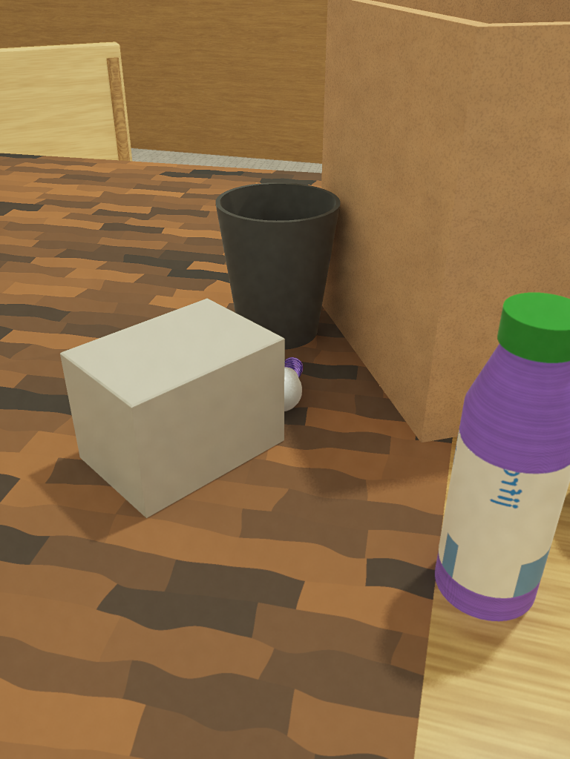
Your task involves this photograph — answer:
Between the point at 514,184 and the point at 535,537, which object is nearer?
the point at 535,537

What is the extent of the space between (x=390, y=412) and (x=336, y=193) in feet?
0.541

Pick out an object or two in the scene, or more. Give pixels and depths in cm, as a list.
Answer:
- bottle (510, 465): 26.0 cm

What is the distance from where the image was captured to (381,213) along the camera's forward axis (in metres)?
0.422

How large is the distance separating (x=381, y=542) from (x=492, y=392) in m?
0.118

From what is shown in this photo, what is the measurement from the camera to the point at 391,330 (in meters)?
0.431

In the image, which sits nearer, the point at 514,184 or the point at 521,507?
the point at 521,507

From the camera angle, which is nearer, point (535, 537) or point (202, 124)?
point (535, 537)

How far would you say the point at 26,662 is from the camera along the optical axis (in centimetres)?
28.5

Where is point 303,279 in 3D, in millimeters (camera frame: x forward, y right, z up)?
(472, 13, 67)

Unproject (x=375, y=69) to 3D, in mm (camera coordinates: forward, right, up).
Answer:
(400, 52, 178)

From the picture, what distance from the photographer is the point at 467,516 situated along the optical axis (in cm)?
28.3

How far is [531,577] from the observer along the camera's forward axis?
0.293 m

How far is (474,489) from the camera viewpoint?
275 mm

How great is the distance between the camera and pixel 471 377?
1.297 ft

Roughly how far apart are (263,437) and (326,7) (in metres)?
3.591

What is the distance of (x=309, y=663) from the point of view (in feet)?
0.937
